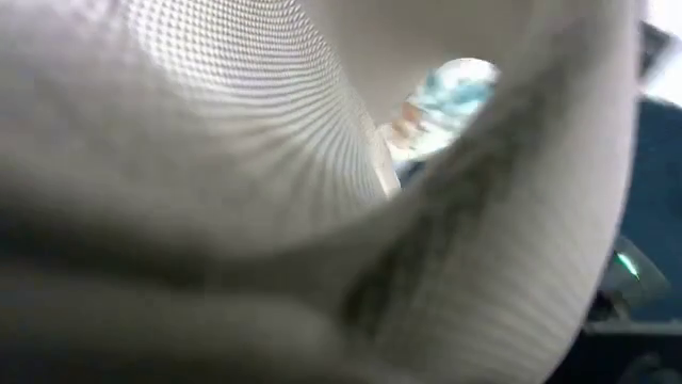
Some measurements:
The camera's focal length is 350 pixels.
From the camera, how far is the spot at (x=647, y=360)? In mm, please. Around 36mm.
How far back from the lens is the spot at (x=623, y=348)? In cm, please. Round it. Around 4cm.
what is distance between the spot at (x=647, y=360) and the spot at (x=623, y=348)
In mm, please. Around 3mm.
